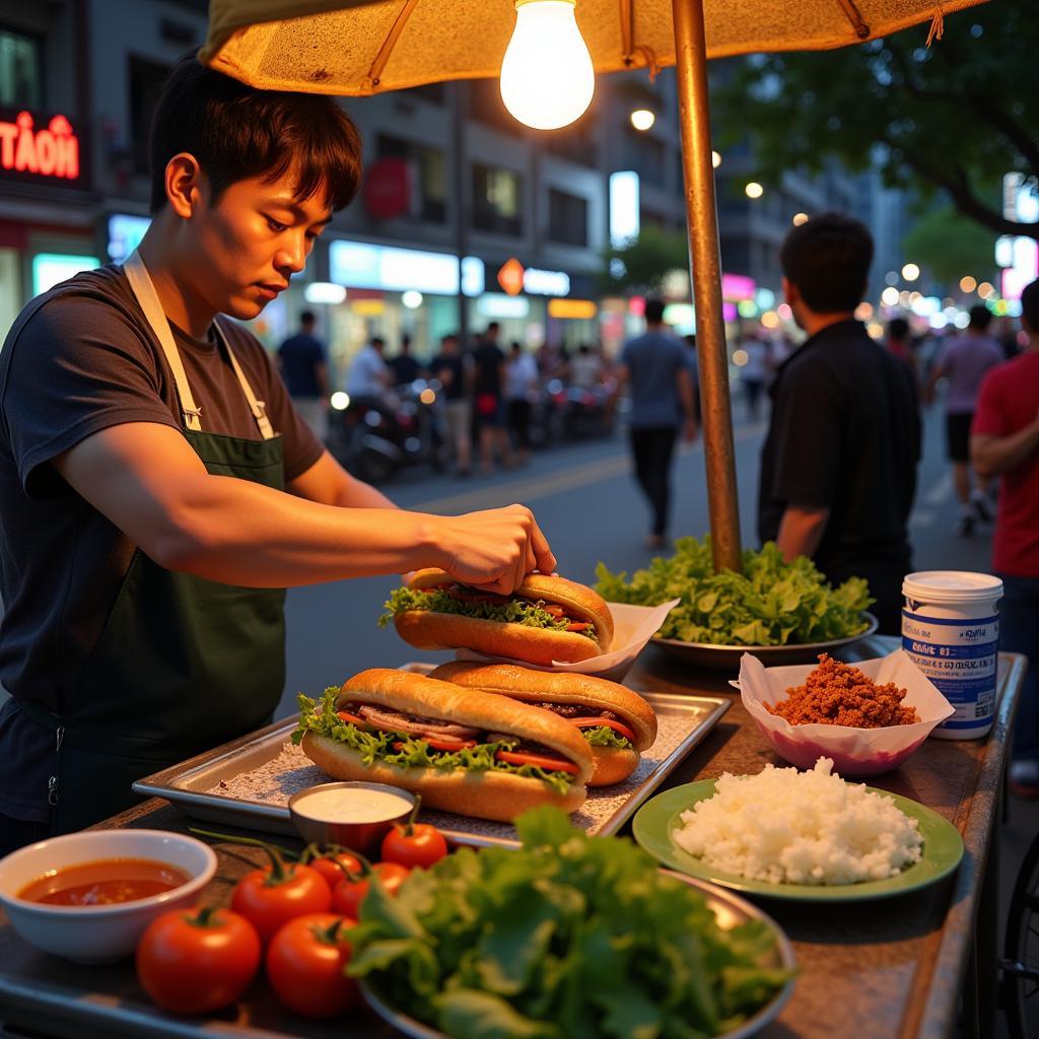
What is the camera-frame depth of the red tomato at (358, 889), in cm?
150.0
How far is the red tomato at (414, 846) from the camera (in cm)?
164.9
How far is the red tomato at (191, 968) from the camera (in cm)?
137.0
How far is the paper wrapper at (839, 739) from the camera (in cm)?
215.4
